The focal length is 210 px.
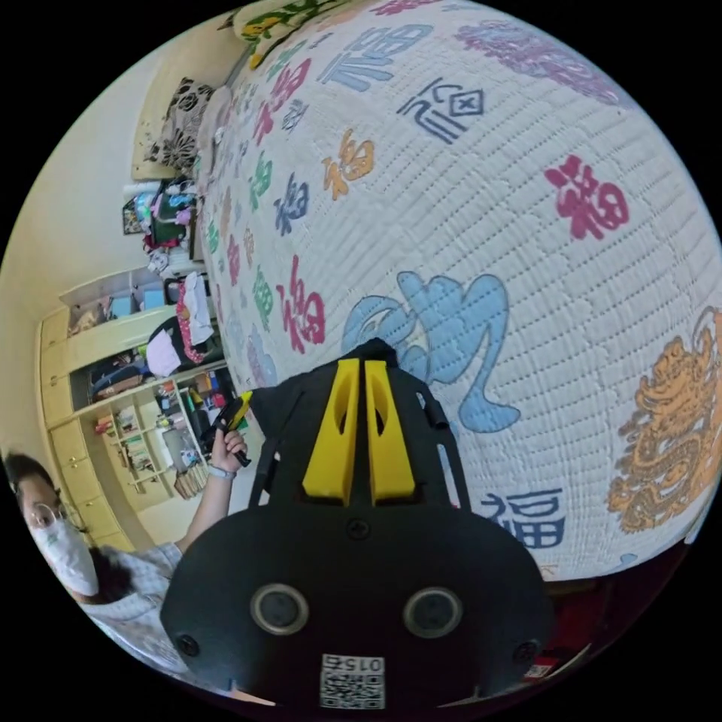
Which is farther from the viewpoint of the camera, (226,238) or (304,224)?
(226,238)

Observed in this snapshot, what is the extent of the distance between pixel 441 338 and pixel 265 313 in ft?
0.985

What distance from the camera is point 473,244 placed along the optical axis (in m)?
0.099

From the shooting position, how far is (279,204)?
0.697 feet

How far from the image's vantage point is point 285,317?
0.905 feet

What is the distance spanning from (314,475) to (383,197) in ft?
0.565

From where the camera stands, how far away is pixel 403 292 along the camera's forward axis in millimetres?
141

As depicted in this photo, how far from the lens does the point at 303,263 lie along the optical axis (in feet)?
0.692

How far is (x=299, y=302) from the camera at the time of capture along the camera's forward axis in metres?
0.239

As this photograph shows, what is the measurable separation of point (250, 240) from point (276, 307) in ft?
0.526

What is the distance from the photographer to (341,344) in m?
0.206

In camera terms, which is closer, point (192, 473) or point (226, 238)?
point (226, 238)

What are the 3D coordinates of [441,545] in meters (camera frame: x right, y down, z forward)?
(0.020, 0.045, 0.040)

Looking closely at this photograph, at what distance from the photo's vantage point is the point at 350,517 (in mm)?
47

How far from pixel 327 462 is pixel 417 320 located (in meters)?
0.110

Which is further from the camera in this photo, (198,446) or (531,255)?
(198,446)

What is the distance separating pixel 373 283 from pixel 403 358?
0.204 feet

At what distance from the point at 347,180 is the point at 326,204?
0.032 meters

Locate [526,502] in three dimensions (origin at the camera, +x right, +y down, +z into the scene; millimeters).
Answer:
(125, 103, 112)

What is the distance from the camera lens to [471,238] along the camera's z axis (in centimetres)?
9.8

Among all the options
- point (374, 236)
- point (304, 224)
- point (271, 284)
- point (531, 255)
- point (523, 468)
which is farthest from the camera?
point (271, 284)

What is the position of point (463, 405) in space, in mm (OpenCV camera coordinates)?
(70, 26, 133)

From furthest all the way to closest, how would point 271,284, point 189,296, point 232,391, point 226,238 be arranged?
point 232,391, point 189,296, point 226,238, point 271,284
